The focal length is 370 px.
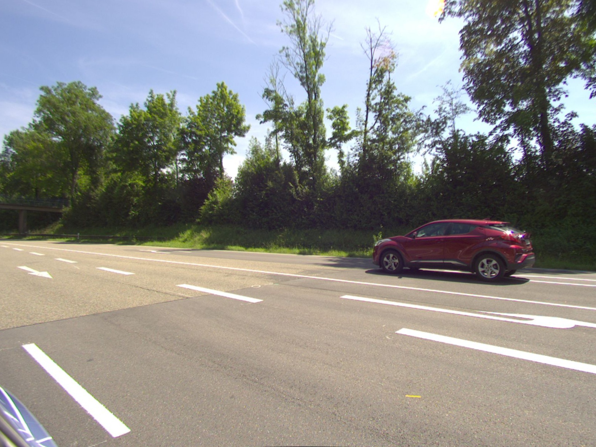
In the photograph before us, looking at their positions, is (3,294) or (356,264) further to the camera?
(356,264)

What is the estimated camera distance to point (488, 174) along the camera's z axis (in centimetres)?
1850

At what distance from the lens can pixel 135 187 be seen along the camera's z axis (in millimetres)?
44954

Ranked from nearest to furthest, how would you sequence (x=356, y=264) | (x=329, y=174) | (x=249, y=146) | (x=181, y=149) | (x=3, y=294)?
1. (x=3, y=294)
2. (x=356, y=264)
3. (x=329, y=174)
4. (x=249, y=146)
5. (x=181, y=149)

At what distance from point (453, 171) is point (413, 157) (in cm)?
283

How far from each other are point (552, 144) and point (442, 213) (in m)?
5.89

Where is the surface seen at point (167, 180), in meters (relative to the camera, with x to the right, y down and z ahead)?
(-13.68, -4.36, 39.55)

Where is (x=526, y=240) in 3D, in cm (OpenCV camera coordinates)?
(527, 39, 844)

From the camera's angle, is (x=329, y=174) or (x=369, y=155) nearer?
(x=369, y=155)

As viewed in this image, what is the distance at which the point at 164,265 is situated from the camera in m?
14.2

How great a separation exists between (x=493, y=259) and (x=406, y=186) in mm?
13364

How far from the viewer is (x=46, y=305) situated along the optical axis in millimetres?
7166

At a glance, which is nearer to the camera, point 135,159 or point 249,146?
point 249,146

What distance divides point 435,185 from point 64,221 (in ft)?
183

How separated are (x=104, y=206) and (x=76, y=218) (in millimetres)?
10366

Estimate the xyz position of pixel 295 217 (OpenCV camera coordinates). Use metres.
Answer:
(-0.12, -0.42, 26.08)

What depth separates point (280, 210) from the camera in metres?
27.2

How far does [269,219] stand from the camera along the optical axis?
91.3ft

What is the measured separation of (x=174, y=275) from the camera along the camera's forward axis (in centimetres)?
1117

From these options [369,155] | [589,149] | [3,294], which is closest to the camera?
[3,294]

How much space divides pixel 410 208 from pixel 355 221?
338cm

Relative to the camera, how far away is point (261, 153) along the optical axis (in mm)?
32105

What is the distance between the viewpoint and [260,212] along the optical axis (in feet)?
94.0
